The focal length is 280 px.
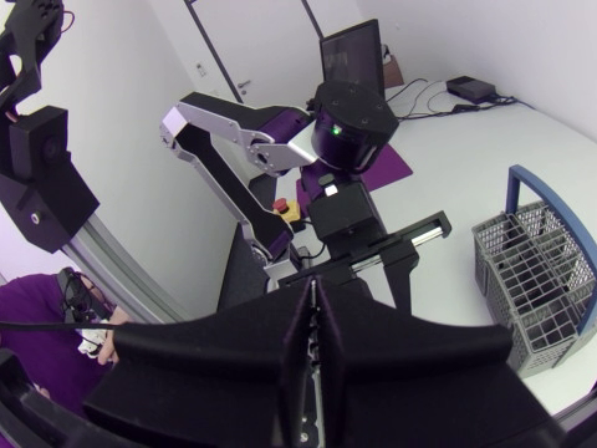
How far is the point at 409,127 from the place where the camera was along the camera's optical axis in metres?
0.955

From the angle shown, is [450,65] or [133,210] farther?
[133,210]

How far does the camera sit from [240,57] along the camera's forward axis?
2.411 meters

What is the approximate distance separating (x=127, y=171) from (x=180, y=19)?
1.890 metres

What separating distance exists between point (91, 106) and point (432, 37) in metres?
1.927

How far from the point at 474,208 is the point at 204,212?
188.8cm

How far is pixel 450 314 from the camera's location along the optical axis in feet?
1.299

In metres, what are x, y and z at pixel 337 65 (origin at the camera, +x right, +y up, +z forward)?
(0.175, 0.739, 1.163)

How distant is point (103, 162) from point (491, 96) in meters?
1.832

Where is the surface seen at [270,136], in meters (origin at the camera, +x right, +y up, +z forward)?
(-0.028, 0.085, 0.266)

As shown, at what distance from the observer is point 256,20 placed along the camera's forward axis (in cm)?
218.8

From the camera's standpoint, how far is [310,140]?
0.255 m

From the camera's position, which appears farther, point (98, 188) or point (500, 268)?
point (98, 188)

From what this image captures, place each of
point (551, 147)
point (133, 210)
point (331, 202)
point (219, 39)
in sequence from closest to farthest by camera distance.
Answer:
1. point (331, 202)
2. point (551, 147)
3. point (133, 210)
4. point (219, 39)

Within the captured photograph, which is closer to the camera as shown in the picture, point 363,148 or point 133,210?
point 363,148

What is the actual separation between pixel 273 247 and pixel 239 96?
2.568 metres

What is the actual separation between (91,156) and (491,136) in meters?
1.710

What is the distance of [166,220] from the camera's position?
1597 mm

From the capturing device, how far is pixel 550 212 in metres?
0.300

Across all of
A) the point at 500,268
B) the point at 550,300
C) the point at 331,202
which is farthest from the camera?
the point at 500,268

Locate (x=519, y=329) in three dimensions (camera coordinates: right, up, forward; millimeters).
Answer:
(236, -119, 222)

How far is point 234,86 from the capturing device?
8.466 feet

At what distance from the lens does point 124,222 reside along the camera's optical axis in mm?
1266
